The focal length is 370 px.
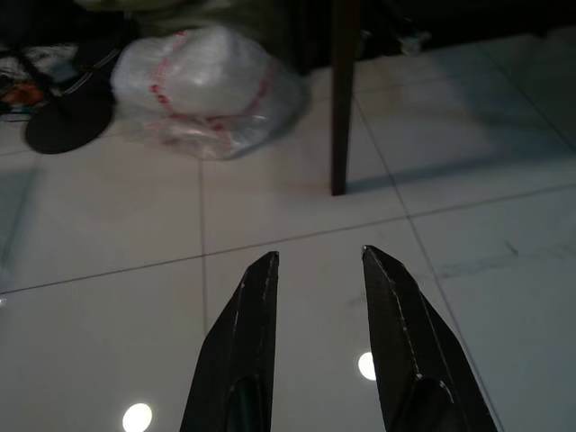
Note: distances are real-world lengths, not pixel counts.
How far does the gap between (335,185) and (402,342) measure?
868mm

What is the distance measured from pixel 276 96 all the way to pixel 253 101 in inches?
3.36

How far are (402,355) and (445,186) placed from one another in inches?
38.18

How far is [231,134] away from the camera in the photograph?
1.03 meters

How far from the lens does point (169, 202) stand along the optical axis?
0.99 m

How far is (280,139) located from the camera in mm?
1102

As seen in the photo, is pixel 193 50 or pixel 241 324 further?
pixel 193 50

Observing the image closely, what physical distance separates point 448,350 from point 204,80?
0.95 m

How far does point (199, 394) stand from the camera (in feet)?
0.22

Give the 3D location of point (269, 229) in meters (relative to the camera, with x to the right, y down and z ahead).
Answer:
(-0.055, 0.039, 0.918)

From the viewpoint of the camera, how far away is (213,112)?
96.9cm

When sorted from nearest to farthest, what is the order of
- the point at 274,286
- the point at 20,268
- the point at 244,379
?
the point at 244,379, the point at 274,286, the point at 20,268

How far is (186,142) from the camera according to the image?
1.07m

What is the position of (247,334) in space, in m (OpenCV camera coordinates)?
(-0.009, 0.024, 0.075)

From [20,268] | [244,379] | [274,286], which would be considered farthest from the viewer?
[20,268]

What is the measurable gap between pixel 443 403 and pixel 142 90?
3.507 feet

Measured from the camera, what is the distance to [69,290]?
2.856 feet

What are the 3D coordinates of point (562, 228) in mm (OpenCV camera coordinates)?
(642, 33, 874)

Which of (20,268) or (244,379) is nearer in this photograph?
(244,379)

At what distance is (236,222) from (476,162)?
0.67 metres

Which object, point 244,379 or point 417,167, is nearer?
point 244,379

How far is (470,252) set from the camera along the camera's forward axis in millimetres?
854

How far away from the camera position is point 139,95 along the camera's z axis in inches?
38.89
